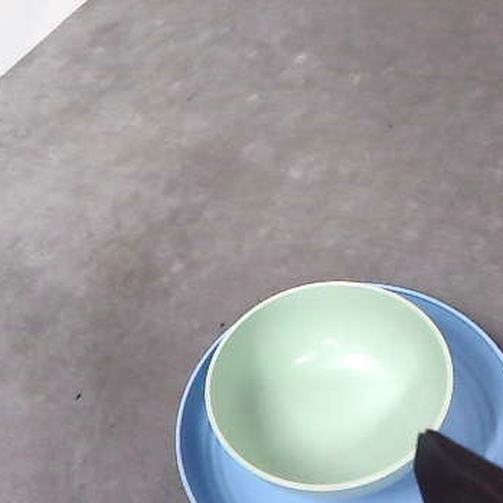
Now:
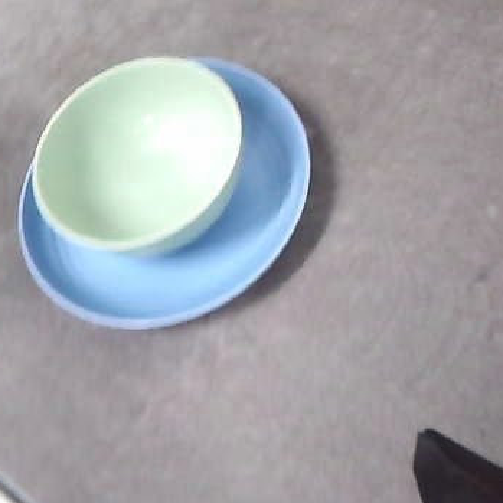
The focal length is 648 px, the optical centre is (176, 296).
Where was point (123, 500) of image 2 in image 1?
out of view
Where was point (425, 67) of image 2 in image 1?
[417, 246]
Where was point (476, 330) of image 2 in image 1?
hidden
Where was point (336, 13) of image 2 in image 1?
[333, 206]
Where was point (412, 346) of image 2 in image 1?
hidden
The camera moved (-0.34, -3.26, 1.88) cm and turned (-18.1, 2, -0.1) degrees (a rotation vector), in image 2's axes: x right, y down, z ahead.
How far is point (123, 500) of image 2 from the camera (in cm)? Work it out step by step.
Same point in image 1: out of view, so can't triangulate
Depth by eye ≈ 37.6 cm
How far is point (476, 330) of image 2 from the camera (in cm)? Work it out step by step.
Same point in image 1: hidden, so can't triangulate
Depth by eye ≈ 35.1 cm
